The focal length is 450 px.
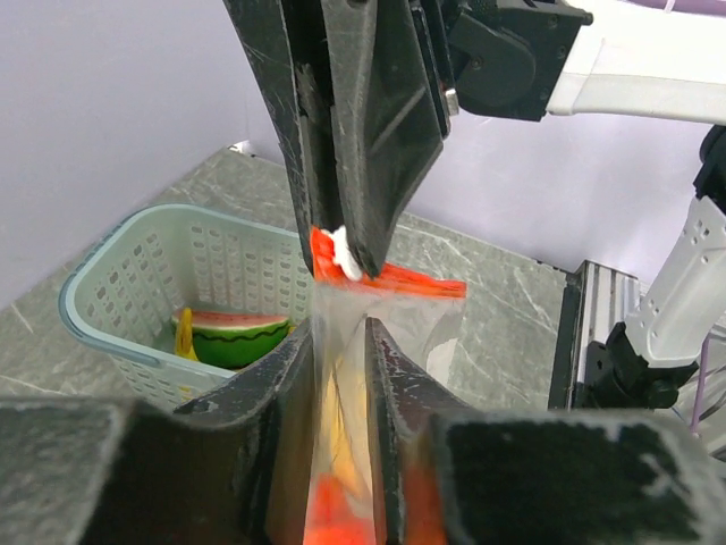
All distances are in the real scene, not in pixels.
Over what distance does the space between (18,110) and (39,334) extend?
0.272m

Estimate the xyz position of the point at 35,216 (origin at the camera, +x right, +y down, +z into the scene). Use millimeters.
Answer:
(-429, -78, 578)

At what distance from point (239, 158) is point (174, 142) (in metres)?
0.149

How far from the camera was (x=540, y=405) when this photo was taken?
0.588 m

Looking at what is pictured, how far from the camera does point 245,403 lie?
2.97 inches

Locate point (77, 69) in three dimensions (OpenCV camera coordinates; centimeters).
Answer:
(-35.5, -25.7, 54.8)

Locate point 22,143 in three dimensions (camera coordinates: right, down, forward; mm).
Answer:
(-405, -157, 523)

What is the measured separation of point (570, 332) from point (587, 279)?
0.447 ft

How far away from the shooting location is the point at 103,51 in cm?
57.0

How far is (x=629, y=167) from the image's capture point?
0.671m

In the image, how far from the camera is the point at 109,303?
46.0 centimetres

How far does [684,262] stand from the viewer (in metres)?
0.408

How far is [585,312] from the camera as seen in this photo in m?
0.715

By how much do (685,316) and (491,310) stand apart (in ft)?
0.951

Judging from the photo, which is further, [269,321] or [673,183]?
[673,183]

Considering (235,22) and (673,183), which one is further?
(673,183)

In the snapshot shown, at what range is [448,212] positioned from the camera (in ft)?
2.789

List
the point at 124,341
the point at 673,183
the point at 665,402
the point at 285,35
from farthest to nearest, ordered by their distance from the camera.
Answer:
the point at 673,183
the point at 665,402
the point at 124,341
the point at 285,35

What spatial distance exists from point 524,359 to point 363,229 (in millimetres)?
583

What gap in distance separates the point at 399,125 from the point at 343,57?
0.124 ft

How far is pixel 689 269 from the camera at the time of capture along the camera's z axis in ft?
1.330

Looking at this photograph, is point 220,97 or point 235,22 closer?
point 235,22

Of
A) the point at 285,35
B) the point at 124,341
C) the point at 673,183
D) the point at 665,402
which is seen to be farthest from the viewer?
the point at 673,183
